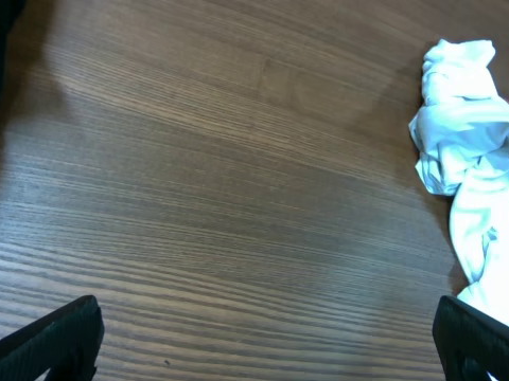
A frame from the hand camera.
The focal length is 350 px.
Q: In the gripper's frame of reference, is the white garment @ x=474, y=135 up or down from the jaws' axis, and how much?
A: 1.4 in down
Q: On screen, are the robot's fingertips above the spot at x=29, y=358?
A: yes
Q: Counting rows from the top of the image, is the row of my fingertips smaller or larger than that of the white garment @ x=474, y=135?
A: larger
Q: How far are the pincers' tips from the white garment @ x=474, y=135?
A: 14.2 in
